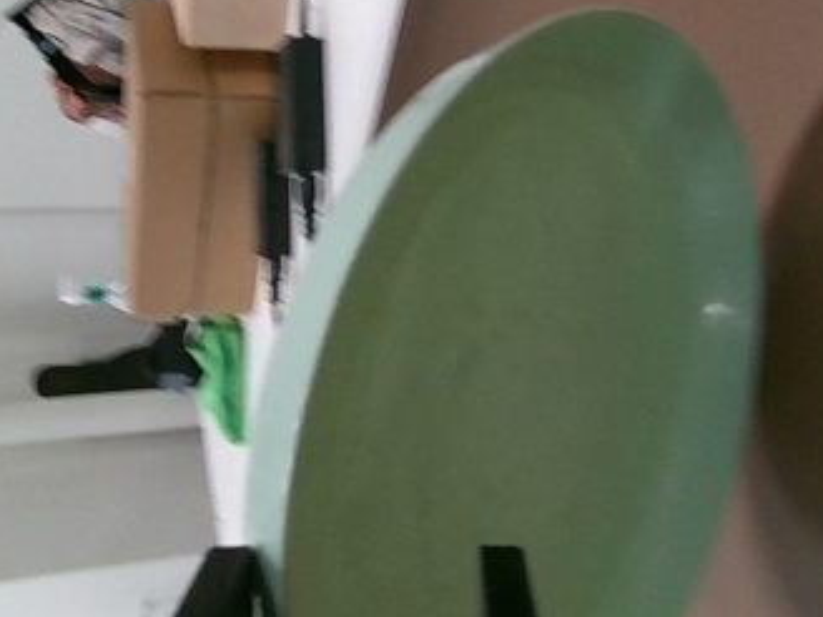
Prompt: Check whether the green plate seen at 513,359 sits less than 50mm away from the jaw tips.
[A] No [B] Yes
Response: A

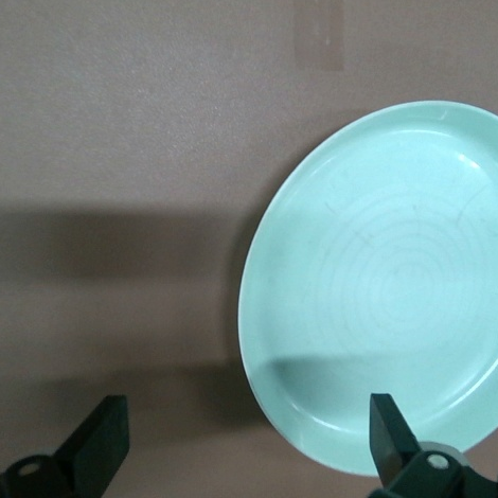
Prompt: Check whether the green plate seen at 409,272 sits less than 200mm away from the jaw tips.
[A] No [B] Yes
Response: B

